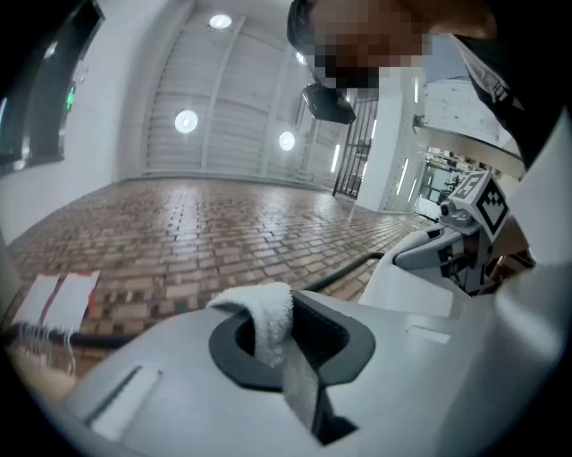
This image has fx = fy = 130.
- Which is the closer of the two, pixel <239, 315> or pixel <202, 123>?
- pixel <239, 315>
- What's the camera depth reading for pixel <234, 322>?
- 2.4 in
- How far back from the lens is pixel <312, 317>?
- 2.8 in
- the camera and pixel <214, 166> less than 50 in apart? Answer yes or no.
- no
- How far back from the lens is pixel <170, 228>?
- 26.3 in
